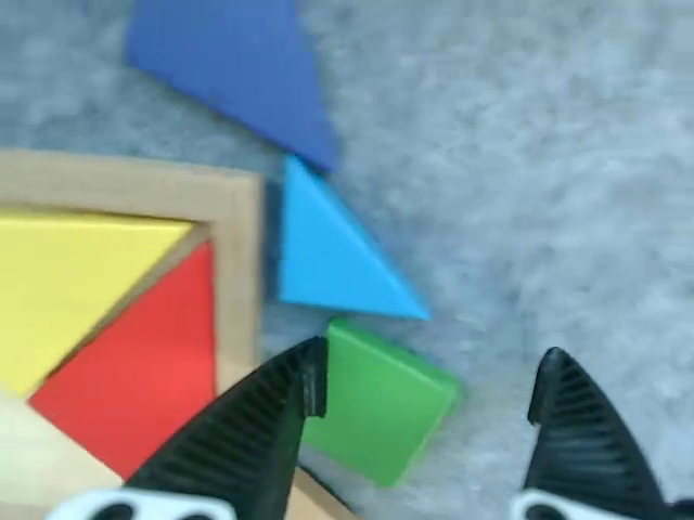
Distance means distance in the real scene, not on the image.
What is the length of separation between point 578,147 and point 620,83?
0.013 m

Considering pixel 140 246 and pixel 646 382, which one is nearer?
pixel 140 246

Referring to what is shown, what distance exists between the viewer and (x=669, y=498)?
13.3 centimetres

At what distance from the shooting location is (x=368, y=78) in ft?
0.295

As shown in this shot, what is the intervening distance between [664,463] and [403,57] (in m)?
0.121

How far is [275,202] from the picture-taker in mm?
101

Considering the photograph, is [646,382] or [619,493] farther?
[646,382]

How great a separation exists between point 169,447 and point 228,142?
0.186 feet

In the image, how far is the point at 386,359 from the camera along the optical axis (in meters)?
0.112

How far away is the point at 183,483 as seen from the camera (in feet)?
0.257

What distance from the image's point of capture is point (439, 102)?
91mm

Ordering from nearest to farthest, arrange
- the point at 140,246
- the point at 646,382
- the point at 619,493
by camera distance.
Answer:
the point at 619,493 < the point at 140,246 < the point at 646,382

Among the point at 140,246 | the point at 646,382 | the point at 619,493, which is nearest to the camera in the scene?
the point at 619,493

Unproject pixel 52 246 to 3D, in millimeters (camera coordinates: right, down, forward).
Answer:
(-60, -3, 96)

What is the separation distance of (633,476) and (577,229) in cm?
4.7

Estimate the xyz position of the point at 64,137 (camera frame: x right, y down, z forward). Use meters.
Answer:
(-0.058, -0.024, 0.096)

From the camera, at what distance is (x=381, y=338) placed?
0.374ft

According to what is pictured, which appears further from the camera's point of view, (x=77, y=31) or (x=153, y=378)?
(x=153, y=378)

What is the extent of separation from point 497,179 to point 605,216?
2.4 centimetres

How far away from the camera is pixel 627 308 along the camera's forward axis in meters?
0.108

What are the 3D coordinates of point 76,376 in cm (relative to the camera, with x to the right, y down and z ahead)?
(-6.4, 2.6, 11.1)

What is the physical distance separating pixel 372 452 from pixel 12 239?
93 mm

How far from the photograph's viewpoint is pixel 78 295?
0.101 metres
